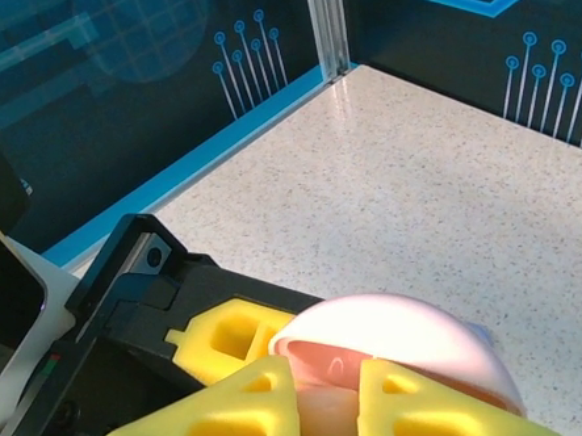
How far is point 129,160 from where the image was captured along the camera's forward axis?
0.734 metres

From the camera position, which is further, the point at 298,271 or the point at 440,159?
the point at 440,159

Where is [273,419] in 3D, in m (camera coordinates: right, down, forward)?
(-0.002, 0.027, 0.071)

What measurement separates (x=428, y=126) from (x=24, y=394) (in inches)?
26.09

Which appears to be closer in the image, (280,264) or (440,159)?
(280,264)

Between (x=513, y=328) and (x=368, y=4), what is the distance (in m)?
0.525

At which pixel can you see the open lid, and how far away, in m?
(406,338), 0.091 m

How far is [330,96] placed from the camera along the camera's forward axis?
80.6 cm

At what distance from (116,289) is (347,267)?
1.494ft

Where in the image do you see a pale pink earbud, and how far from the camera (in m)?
(334, 428), 0.088 m

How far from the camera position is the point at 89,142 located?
68.0cm

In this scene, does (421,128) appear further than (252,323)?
Yes

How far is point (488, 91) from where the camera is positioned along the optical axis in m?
0.695

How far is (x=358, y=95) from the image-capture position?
0.794 metres

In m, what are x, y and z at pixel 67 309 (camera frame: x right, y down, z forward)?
(-0.060, 0.024, 0.143)

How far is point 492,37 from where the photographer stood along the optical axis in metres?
0.638

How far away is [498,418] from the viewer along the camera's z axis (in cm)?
6.9

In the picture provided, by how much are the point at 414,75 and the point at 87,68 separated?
46.8 centimetres

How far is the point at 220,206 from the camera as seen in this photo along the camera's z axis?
0.687 metres
